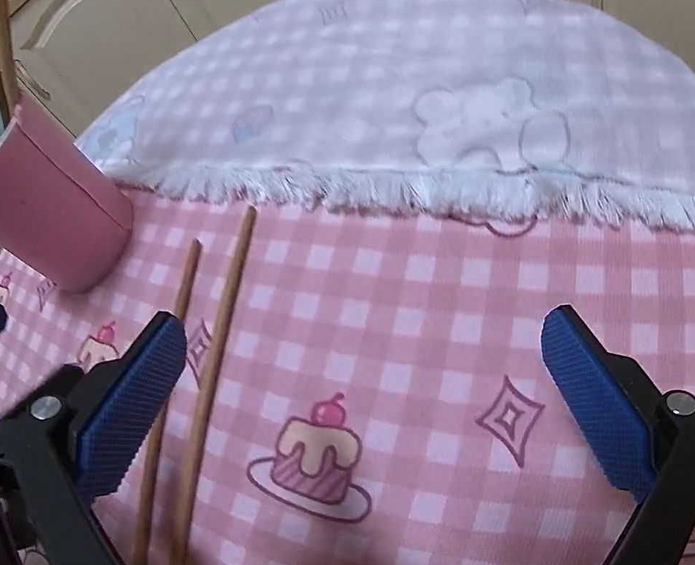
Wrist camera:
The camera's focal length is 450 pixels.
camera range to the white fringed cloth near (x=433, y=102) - 22.1 cm
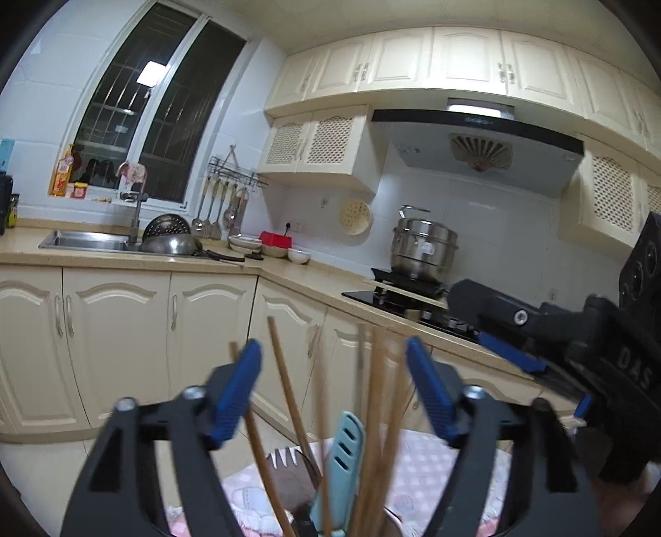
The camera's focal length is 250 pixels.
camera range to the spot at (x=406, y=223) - 99.0 cm
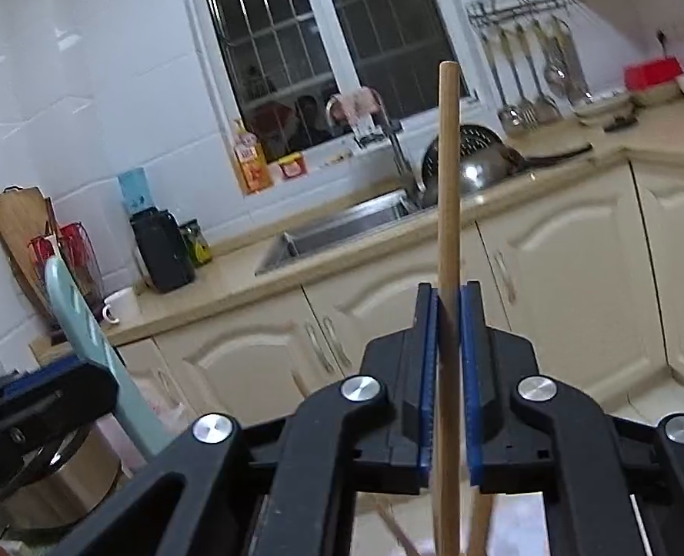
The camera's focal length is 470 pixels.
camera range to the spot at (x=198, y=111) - 152.7 cm
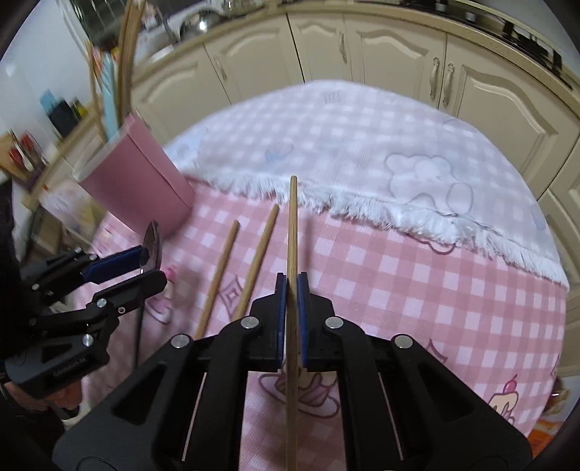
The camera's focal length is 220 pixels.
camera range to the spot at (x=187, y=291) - 16.5 cm
